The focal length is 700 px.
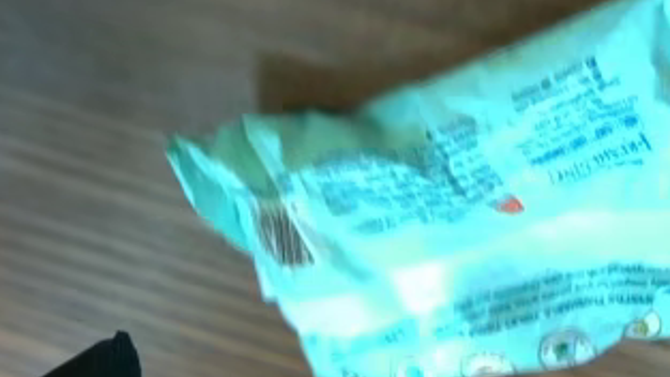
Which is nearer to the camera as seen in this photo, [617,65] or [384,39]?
[617,65]

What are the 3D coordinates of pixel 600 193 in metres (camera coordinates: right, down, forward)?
(0.052, 0.001, 0.131)

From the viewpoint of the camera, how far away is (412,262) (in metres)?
0.148

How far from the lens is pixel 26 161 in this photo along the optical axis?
8.25 inches

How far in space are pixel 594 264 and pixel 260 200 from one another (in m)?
0.070

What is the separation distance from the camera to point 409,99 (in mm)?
156

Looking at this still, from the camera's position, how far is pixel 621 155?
4.98 inches

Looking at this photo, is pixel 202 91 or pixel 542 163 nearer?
pixel 542 163

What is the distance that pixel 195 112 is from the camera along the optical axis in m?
0.183

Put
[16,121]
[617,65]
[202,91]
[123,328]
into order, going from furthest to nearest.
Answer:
[123,328]
[16,121]
[202,91]
[617,65]

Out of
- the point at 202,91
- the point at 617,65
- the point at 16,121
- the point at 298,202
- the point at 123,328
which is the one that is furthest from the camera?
the point at 123,328

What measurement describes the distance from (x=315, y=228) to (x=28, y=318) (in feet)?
0.462

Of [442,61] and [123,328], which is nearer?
[442,61]

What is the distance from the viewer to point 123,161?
0.199 meters

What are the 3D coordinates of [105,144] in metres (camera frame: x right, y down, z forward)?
(-0.062, -0.013, 0.198)

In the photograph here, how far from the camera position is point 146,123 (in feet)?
0.624

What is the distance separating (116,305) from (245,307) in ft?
0.145

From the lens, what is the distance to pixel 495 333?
15.2 cm

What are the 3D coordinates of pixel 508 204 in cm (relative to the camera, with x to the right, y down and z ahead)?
(3.5, 0.3, 13.7)

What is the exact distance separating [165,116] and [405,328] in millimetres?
84

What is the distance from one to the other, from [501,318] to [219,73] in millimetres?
90

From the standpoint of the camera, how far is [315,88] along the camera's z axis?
169mm
